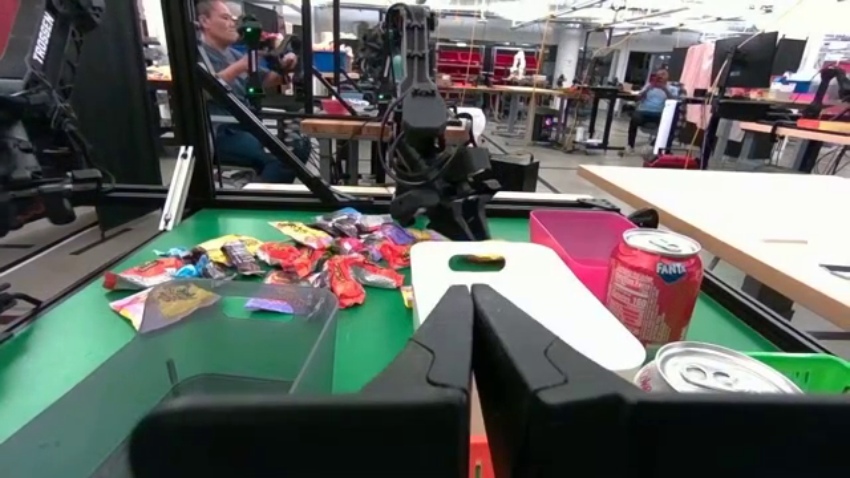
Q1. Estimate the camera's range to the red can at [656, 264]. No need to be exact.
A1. 31 centimetres or so.

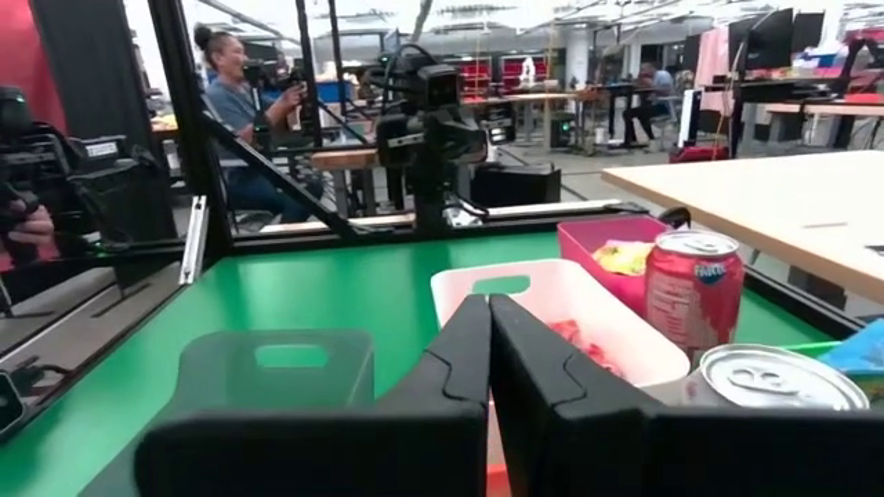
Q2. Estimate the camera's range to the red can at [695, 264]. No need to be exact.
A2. 31 centimetres or so.

